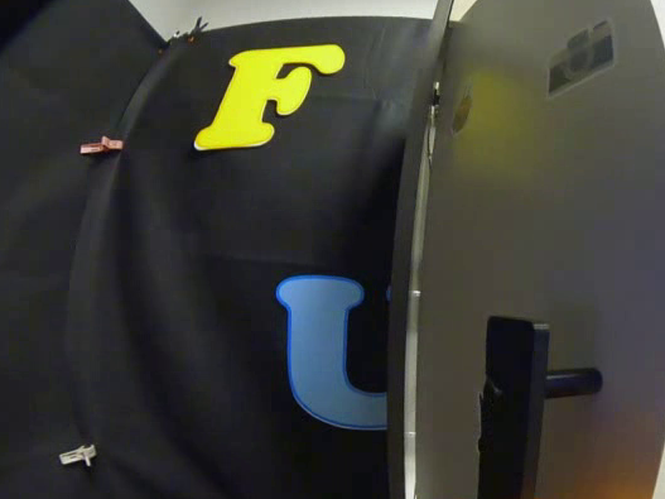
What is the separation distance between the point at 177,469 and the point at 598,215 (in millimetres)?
802

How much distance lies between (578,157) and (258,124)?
2.348ft

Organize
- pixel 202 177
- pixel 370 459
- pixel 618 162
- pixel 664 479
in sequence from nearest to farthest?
pixel 664 479 < pixel 618 162 < pixel 370 459 < pixel 202 177

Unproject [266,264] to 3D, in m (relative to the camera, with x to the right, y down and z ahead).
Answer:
(-0.115, 0.025, 0.698)

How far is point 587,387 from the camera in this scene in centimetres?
10.7

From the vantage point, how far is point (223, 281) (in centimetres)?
69.9

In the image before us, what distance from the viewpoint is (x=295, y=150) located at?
2.441 ft

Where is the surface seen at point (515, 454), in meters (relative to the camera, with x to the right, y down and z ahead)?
(0.048, 0.066, 0.091)

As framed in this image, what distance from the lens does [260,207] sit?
722mm

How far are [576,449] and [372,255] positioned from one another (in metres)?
0.580

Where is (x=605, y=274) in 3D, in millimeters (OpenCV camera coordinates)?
(94, 7, 118)

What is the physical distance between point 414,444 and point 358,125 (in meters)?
0.639

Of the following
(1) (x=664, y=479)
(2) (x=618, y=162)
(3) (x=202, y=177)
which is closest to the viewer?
(1) (x=664, y=479)

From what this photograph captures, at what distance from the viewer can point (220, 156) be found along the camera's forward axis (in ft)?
2.483

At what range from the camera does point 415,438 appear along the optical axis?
0.296 m

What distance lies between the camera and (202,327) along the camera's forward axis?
2.236ft

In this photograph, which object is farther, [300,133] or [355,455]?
[300,133]

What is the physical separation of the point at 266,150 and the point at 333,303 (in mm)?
349

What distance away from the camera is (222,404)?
65.0cm

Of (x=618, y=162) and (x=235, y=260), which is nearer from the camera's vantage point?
(x=618, y=162)

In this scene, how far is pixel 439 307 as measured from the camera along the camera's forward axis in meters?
0.275

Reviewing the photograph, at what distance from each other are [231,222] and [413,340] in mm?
496

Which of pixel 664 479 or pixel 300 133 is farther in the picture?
pixel 300 133
